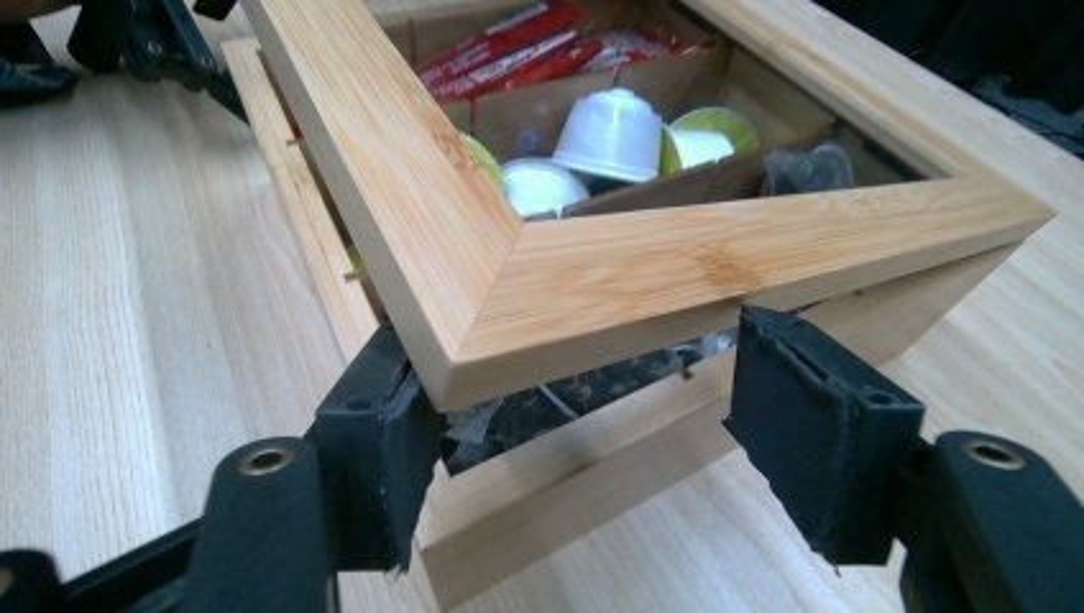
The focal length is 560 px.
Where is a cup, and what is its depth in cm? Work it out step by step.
Position in the image: (612, 134)
Opposite edges: (568, 118), (658, 148)
Apparent size = √((658 - 568)² + (148 - 118)²) = 95 px
Actual size ≈ 3.9 cm
Depth = focal length · actual size / apparent size = 560 · 3.9 / 95 = 23.0 cm
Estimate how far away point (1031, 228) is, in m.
0.18
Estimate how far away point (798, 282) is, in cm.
10.7
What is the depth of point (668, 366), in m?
0.16
